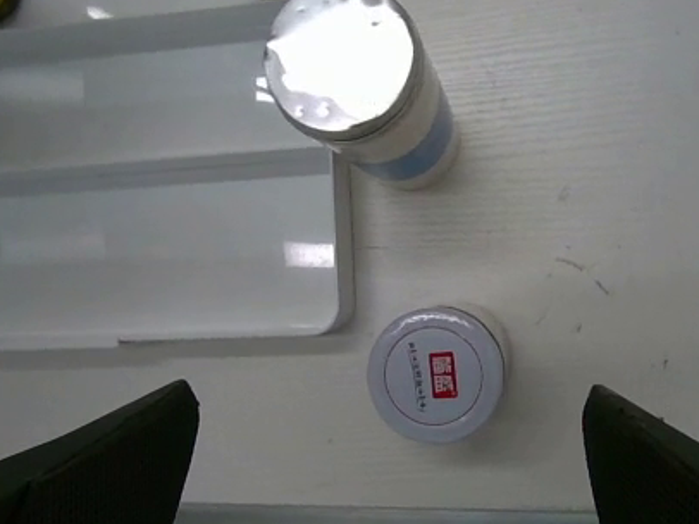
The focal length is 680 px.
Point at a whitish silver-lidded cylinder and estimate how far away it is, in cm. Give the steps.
Location: (353, 81)
Endpoints: (289, 120), (427, 58)
Span in pixels = √((427 − 289)² + (120 − 58)²) = 151 px
True span ≈ 5.6 cm
Distance = focal length × true span / span in pixels = 680 × 5.6 / 151 = 25.2 cm
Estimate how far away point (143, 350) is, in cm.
42.9
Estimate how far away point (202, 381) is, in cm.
42.3
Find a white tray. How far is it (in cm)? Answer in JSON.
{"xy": [109, 185], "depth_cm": 42.0}
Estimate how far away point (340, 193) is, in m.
0.379
